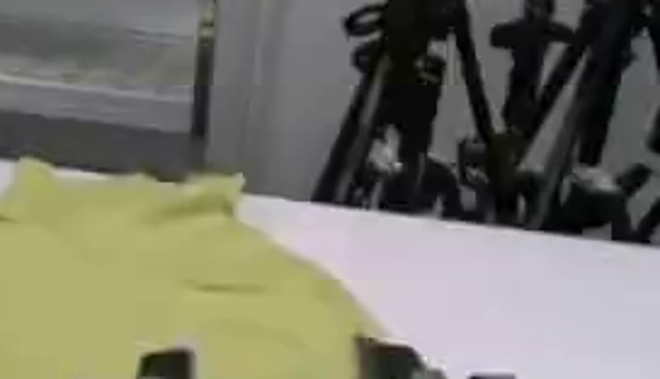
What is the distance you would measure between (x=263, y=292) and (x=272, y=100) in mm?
1059

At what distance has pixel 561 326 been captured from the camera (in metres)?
0.392

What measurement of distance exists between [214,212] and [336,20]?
3.204ft

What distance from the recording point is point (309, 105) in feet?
4.682

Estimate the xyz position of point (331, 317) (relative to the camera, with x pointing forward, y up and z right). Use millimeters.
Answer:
(366, -58, 0)

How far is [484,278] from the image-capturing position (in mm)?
432

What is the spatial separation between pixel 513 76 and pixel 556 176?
14.4 centimetres

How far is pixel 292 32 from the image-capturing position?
1.380 meters

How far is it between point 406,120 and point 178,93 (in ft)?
0.936

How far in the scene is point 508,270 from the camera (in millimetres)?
447

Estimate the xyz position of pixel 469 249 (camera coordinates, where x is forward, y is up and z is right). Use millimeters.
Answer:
(466, -34, 78)

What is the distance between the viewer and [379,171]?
1019 millimetres

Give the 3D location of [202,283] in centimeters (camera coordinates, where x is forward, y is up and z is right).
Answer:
(37.6, -4.4, -6.1)

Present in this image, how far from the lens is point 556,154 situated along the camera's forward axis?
1.084 meters

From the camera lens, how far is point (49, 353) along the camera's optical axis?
1.000 feet

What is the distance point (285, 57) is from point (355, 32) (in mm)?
214

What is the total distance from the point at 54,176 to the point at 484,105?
0.748 metres

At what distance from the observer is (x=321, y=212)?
490mm
